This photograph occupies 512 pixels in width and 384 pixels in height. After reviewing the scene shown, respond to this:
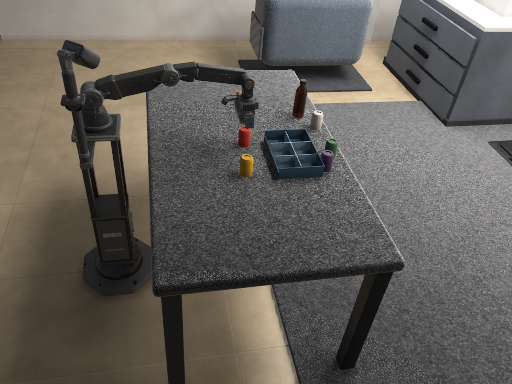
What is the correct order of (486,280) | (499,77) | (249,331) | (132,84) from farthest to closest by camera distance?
(499,77), (486,280), (249,331), (132,84)

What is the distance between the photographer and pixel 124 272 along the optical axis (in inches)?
93.41

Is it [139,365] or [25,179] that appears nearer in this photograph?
[139,365]

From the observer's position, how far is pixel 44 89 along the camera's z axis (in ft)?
12.935

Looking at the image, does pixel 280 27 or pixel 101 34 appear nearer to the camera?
pixel 280 27

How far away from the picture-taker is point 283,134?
216.7cm

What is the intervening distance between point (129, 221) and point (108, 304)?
46.1 centimetres

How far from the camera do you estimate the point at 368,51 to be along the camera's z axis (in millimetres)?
5189

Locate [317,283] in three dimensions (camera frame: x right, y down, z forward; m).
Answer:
(0.336, 0.500, 2.496)

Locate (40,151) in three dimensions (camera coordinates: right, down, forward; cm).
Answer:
(-153.9, -28.9, 325.9)

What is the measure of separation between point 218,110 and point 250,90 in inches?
17.87

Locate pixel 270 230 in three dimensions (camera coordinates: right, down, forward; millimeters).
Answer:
(54, 144, 1708)

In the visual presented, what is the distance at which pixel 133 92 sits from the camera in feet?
6.078

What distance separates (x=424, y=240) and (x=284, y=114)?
48.11 inches

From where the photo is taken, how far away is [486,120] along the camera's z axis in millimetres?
3987

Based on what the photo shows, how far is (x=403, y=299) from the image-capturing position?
2.458 meters

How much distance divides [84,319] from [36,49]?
335.7 centimetres

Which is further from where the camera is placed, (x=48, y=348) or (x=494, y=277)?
(x=494, y=277)

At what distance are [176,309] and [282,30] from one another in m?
3.028

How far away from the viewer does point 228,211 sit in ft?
5.809

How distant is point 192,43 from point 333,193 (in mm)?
3607

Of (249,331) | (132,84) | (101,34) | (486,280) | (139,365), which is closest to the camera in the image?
(132,84)

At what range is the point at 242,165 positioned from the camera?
1915 mm
